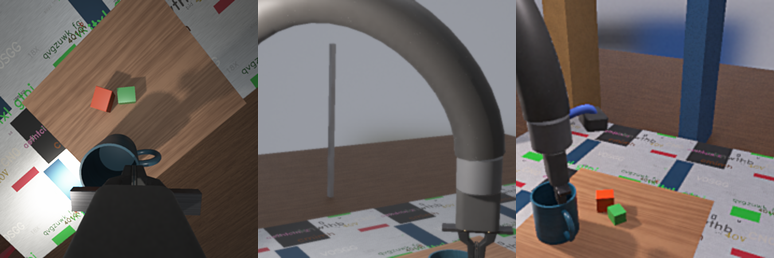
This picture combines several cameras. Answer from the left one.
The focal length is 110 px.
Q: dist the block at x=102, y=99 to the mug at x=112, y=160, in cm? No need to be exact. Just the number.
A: 12
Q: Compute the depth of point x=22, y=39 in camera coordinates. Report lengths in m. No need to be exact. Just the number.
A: 0.20
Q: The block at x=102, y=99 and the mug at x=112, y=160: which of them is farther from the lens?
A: mug
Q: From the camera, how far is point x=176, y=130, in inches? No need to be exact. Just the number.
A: 9
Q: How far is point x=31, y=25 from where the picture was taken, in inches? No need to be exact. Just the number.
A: 8
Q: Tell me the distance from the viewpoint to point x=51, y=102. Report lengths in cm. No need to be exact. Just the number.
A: 21
